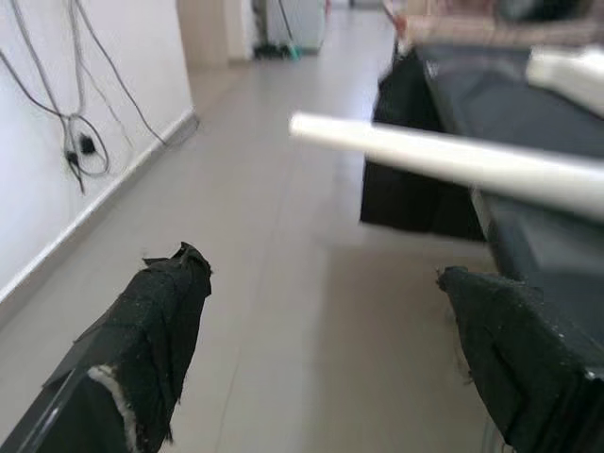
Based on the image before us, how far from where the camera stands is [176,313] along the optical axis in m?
0.077

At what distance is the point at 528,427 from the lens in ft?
0.228

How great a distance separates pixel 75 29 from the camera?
1.162 m

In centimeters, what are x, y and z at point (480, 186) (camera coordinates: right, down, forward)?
(14.6, -3.4, 31.6)

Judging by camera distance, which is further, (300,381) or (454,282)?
(300,381)

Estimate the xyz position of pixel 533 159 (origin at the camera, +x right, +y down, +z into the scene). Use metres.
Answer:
(0.175, -0.053, 0.291)

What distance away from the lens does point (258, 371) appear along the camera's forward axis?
0.922m

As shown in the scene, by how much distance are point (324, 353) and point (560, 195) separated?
2.540 ft

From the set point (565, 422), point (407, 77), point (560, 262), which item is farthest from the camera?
point (407, 77)

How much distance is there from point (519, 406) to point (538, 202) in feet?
0.871

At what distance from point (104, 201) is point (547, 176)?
1.451 meters

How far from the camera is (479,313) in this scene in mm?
86

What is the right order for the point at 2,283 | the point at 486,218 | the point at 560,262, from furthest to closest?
the point at 2,283
the point at 486,218
the point at 560,262

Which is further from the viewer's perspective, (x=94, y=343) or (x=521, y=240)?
(x=521, y=240)

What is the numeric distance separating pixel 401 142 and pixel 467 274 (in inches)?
10.41

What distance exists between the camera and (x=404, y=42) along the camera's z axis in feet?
3.450

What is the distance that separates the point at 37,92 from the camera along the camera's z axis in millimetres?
1043

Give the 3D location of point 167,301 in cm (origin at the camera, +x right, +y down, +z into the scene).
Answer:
(-2.7, 1.4, 7.5)

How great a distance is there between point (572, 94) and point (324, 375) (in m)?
0.739

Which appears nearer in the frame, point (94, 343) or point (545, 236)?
point (94, 343)

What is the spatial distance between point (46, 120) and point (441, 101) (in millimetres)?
1092

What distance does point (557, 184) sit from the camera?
0.914ft

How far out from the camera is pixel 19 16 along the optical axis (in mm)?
963
